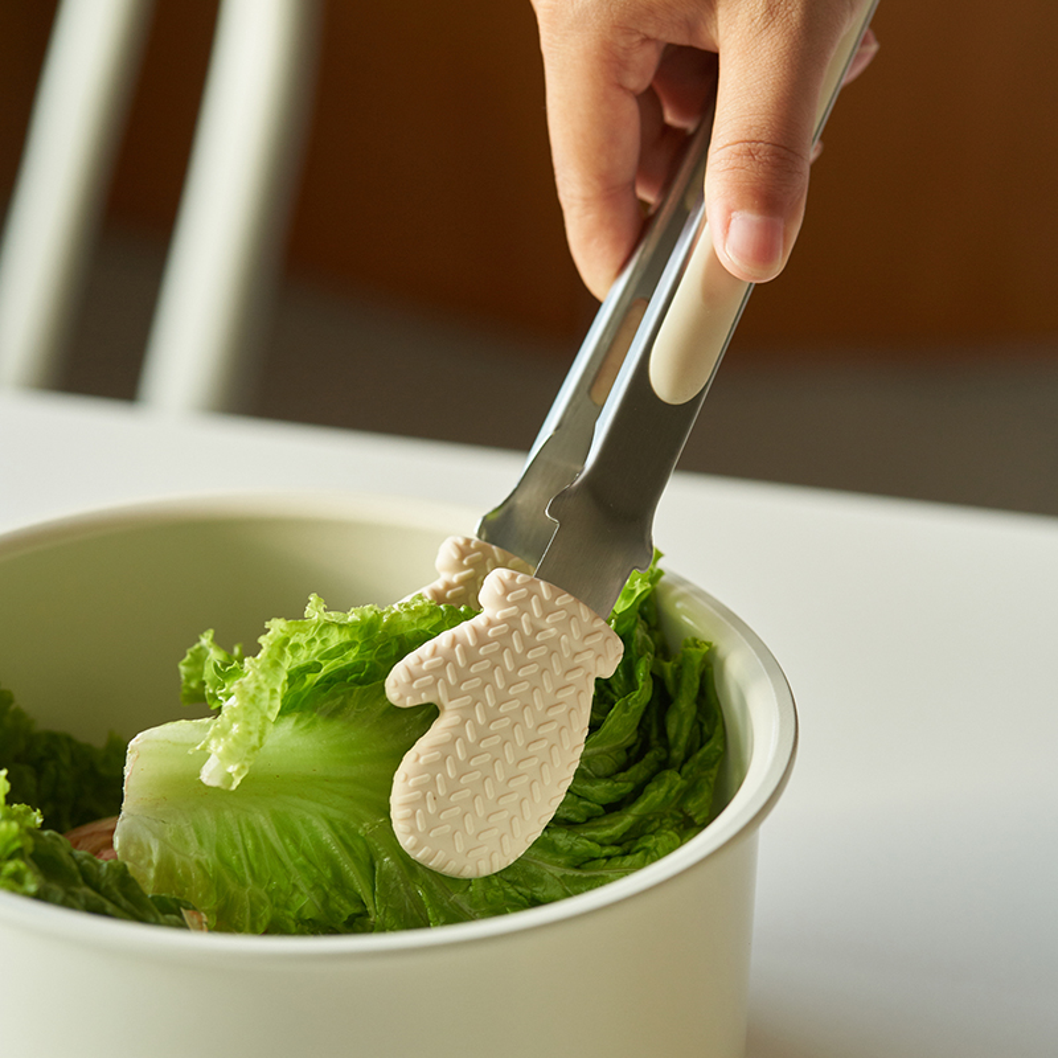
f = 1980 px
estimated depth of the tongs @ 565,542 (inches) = 15.0
